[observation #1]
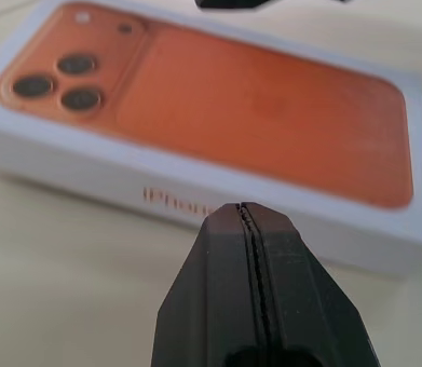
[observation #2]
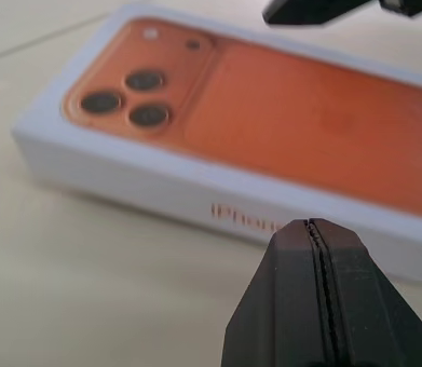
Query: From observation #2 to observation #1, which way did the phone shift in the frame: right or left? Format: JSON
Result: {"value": "left"}
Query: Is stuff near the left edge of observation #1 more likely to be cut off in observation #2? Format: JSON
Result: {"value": "no"}
